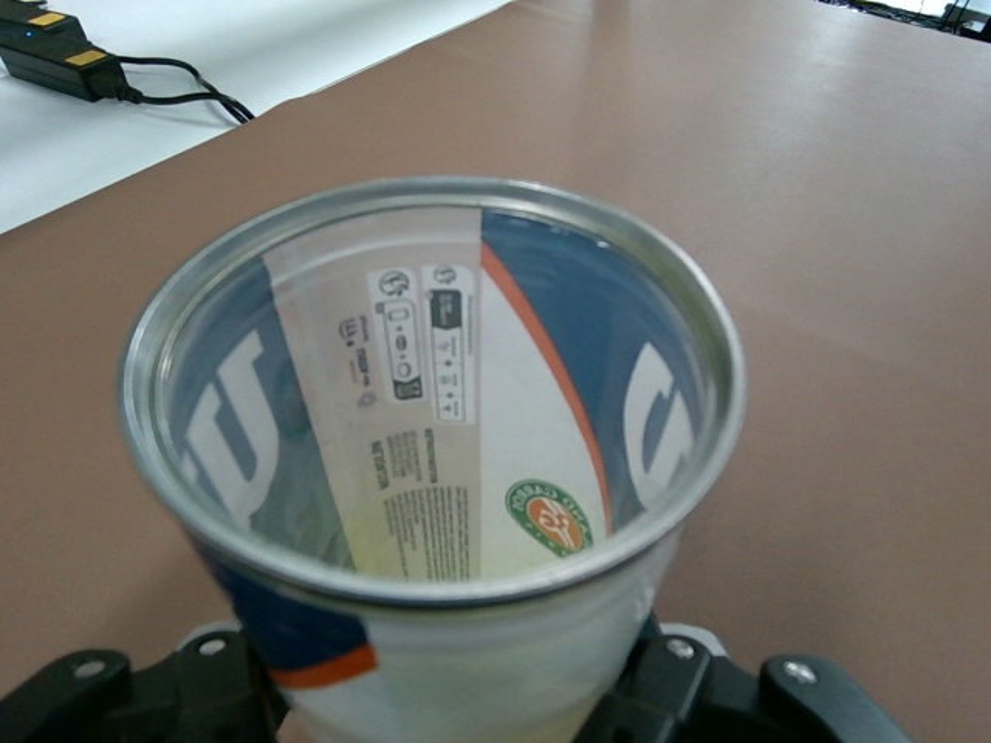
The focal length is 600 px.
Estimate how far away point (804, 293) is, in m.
0.422
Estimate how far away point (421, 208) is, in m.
0.142
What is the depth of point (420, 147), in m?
0.521
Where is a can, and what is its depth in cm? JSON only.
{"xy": [431, 410], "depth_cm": 16.6}
